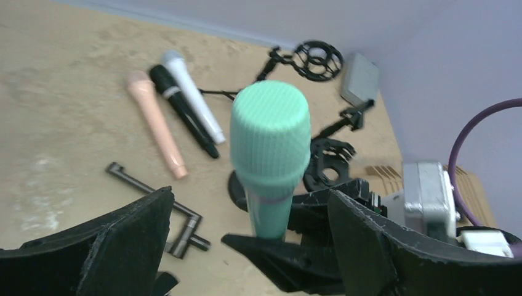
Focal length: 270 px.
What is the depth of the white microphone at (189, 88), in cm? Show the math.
Real span ≈ 23.3 cm
Endpoints: (166, 52), (224, 141)
Span in the image = √((224 - 166)² + (141 - 52)²) = 106 px
Distance = focal length × real span / span in the image = 270 × 23.3 / 106 = 59.3 cm
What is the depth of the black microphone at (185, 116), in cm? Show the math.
Real span ≈ 22.0 cm
Endpoints: (153, 66), (210, 155)
Span in the image = √((210 - 153)² + (155 - 66)²) = 106 px
Distance = focal length × real span / span in the image = 270 × 22.0 / 106 = 56.0 cm
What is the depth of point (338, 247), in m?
0.126
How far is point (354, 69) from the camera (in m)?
0.875
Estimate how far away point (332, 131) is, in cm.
57.3
